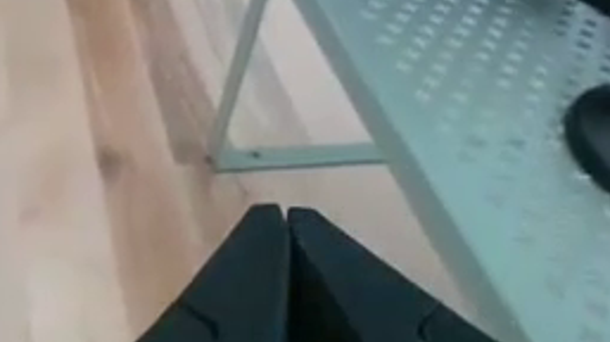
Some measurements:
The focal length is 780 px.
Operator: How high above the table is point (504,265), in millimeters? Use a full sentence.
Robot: Measured up from the table, point (504,265) is at 155 millimetres.
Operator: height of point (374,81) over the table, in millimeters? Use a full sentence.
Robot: Point (374,81) is 155 millimetres above the table.
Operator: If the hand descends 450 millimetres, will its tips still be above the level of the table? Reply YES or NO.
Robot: NO
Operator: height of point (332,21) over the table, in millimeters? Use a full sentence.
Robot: Measured up from the table, point (332,21) is at 154 millimetres.
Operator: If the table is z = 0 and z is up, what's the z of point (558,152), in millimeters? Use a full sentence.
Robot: Measured up from the table, point (558,152) is at 154 millimetres.
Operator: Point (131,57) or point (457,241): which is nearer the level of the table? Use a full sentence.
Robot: Of point (131,57) and point (457,241), point (131,57) is lower.
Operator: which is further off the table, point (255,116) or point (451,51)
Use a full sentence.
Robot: The one that's higher is point (451,51).
